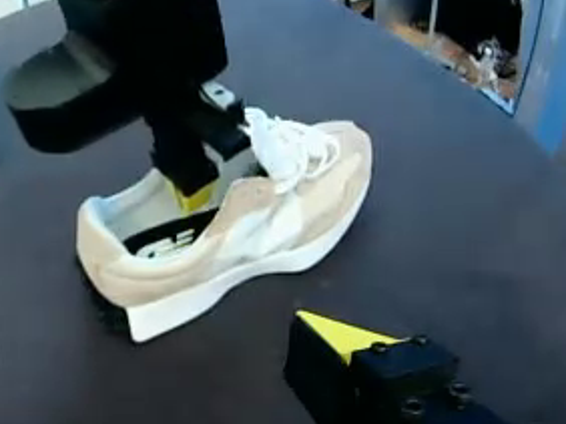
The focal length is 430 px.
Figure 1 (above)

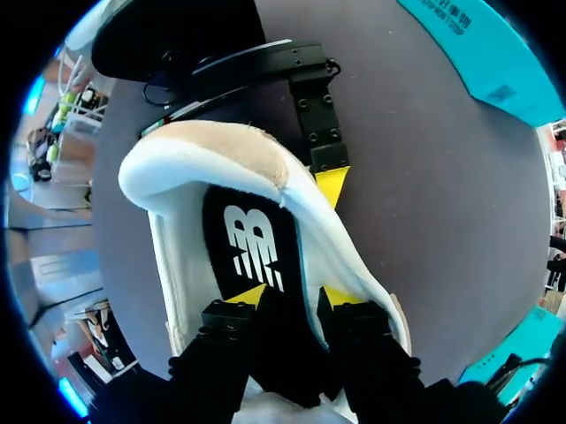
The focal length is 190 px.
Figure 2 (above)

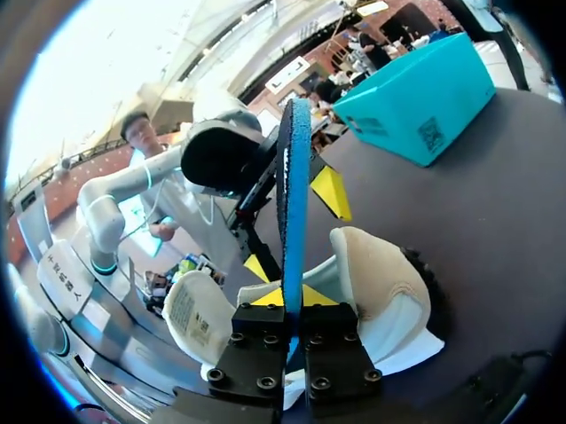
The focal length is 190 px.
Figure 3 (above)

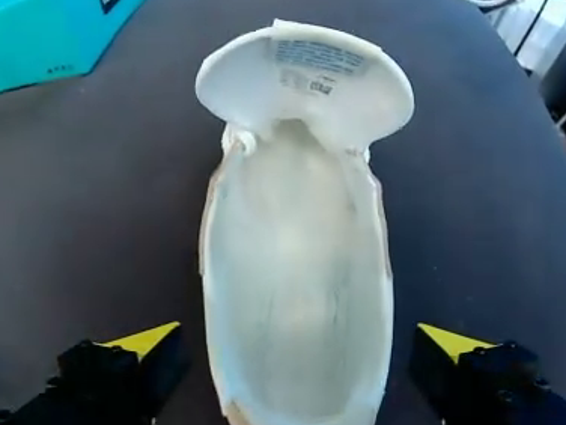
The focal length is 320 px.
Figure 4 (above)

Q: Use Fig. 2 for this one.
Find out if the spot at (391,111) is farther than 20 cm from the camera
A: No.
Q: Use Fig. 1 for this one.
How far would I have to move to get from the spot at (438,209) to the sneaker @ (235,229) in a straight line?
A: 23.3 cm.
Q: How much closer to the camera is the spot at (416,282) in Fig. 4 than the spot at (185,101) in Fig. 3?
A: 452.3 cm.
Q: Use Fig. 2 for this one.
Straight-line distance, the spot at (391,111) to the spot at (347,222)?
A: 11.3 cm.
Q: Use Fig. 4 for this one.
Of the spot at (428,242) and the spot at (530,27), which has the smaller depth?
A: The spot at (428,242).
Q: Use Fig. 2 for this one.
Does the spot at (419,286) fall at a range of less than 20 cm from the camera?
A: Yes.
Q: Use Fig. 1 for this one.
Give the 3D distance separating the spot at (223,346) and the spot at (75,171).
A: 28.0 cm.
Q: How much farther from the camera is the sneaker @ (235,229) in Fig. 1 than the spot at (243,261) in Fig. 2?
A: 18.2 cm.
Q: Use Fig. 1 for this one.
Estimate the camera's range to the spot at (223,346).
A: 33.1 cm.
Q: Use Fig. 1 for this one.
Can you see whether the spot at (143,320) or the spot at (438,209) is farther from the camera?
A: The spot at (438,209).
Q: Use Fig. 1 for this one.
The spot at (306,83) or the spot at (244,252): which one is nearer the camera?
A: The spot at (244,252).
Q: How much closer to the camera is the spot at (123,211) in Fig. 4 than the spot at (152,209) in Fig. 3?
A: 52.2 cm.
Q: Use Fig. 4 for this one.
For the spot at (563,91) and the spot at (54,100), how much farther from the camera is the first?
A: 92.8 cm.
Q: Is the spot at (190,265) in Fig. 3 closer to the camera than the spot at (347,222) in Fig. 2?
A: No.
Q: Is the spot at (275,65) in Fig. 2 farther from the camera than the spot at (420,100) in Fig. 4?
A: No.
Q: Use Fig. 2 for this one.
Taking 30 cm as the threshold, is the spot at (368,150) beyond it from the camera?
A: No.
